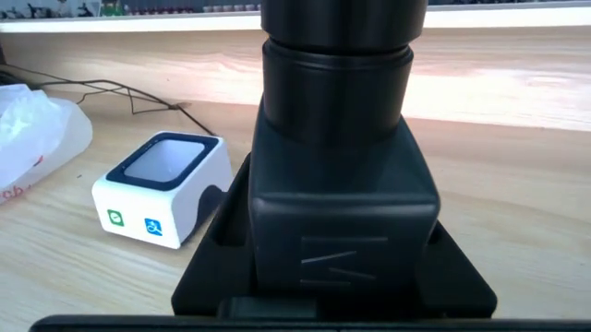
**Question:** How far is the pump bottle near x=337, y=158 from where the picture was taken, in cm?
**Answer:** About 6.2 centimeters.

**Question:** How far is pixel x=236, y=290 from where the picture was taken, in cm?
**Answer:** About 6.7 centimeters.

**Question:** How far is pixel x=358, y=117 from where the picture was taken, in cm?
**Answer:** About 6.1 centimeters.

